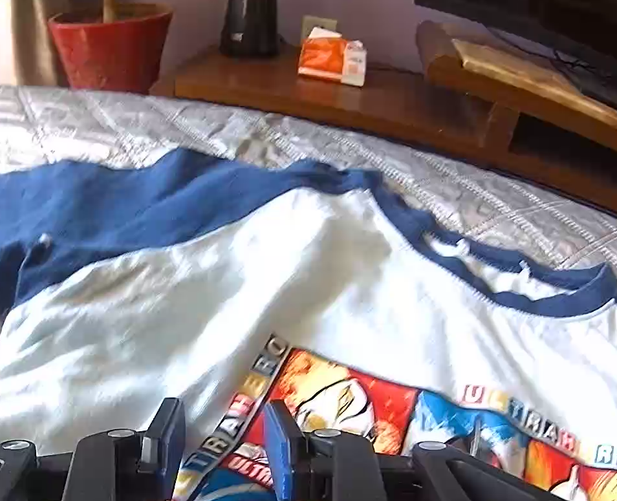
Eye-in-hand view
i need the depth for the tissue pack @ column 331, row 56 roughly 89.8 centimeters
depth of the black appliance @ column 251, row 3 roughly 91.3 centimeters
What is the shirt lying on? A grey patterned cover
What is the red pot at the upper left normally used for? It is used for holding a growing plant.
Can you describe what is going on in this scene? A white shirt with blue sleeves and a colorful printed front is spread out on a grey patterned cover, with the dark gripper jaws in front of it. Behind it is a low wooden cabinet holding a few items, including an orange and white packet and a dark screen. A red plant pot stands at the upper left.
